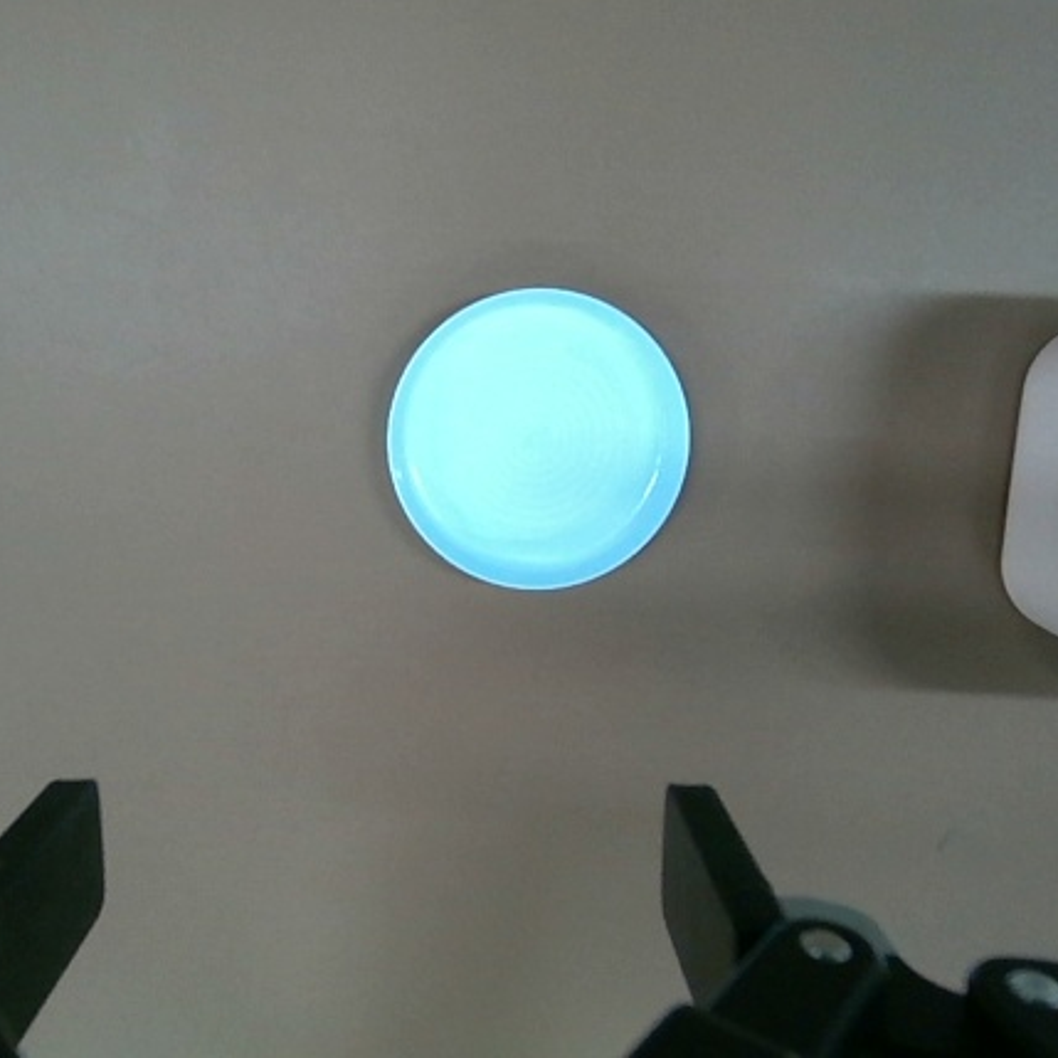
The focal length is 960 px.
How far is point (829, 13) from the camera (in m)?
0.575
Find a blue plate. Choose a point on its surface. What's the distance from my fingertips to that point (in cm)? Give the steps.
Where the fingertips would meet: pixel (382, 838), depth: about 16.4 cm
Blue plate: pixel (541, 422), depth: about 60.0 cm
Forward = object depth - fingertip depth = 60.0 - 16.4 = 43.6 cm
Right of the fingertips: about 7.2 cm
Down from the fingertips: about -9.6 cm
Distance = sqrt(forward^2 + right^2 + down^2) = sqrt(43.6^2 + 7.2^2 + (-9.6)^2) = 45.2 cm
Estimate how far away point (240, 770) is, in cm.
63.1
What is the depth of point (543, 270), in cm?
59.3
